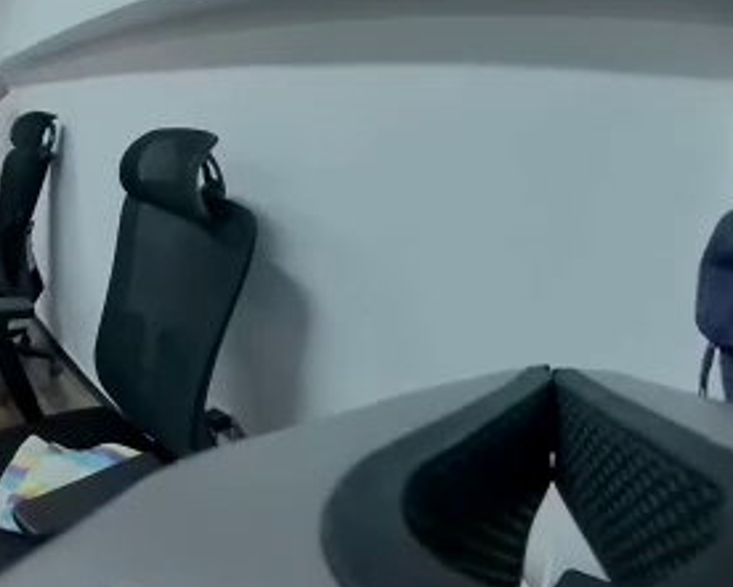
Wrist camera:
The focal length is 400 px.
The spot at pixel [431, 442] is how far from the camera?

8.3 cm

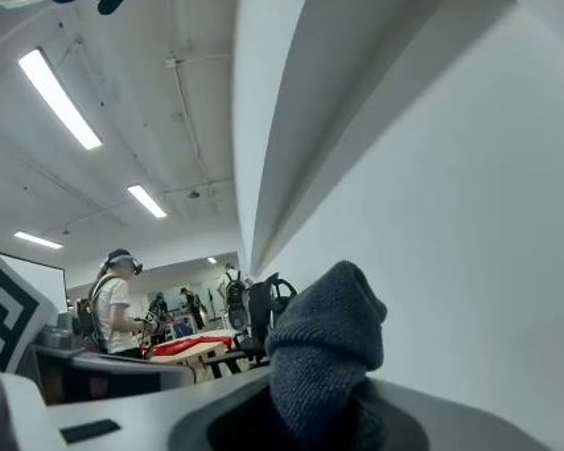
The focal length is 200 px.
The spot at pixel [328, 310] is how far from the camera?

7.3 cm

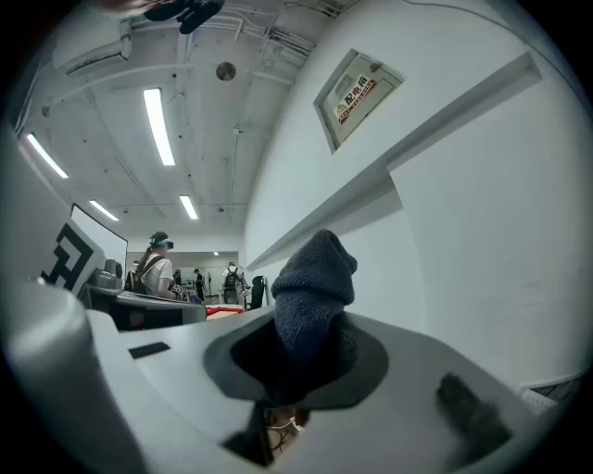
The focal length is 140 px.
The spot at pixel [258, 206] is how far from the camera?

230.2 cm

